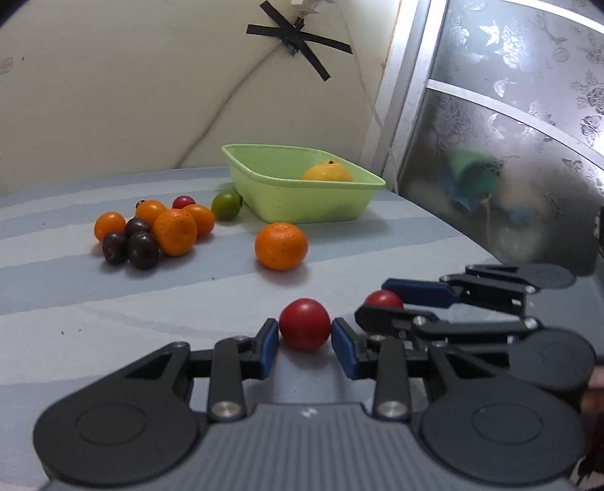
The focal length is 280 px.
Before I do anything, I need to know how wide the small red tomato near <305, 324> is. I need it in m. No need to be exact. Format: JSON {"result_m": 0.03}
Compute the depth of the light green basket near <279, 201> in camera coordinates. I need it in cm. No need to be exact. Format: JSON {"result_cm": 27}
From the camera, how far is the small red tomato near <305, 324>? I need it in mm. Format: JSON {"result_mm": 149}
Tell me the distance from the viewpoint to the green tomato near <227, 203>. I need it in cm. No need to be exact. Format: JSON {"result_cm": 27}
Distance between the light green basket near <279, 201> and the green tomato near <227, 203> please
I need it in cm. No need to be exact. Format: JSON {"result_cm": 5}
